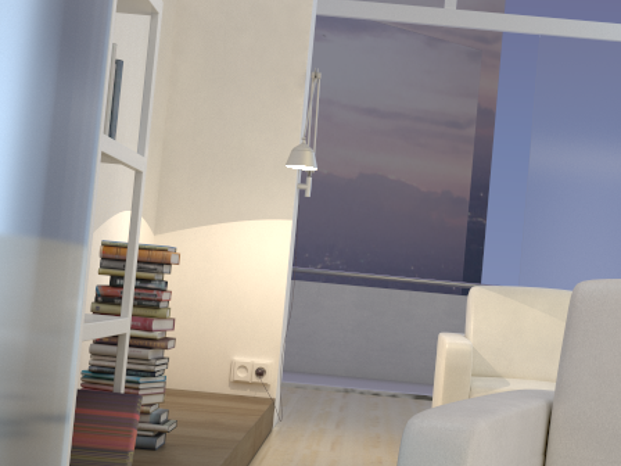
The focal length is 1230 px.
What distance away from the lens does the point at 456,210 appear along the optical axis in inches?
625

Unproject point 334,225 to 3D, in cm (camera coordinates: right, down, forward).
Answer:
(29, -9, 1468)

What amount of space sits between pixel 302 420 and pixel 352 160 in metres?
8.18

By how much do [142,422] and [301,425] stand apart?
252 centimetres

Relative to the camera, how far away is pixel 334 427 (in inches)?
264

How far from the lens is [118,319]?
3.41 metres

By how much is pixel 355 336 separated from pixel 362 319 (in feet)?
0.48

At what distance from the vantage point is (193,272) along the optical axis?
6.41 meters

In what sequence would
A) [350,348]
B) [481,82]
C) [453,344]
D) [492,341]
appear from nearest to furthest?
1. [453,344]
2. [492,341]
3. [350,348]
4. [481,82]

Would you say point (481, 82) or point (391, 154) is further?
point (481, 82)

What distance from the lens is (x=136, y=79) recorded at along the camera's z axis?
5.61 m

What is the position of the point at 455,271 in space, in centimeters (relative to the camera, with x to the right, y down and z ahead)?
(188, 49, 1590)

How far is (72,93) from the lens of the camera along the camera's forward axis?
1.80m

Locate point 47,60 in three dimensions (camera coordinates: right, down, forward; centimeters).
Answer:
(-35, -23, 166)

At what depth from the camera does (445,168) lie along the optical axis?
1575cm

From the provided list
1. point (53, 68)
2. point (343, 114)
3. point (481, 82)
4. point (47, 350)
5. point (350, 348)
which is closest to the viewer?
point (53, 68)

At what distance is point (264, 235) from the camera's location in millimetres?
6401

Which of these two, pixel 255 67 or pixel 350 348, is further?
pixel 350 348

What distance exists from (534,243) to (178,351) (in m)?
3.47

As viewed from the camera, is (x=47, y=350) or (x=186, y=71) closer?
(x=47, y=350)

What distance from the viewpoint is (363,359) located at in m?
10.0

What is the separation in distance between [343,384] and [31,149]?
765 centimetres

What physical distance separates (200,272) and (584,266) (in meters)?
3.57
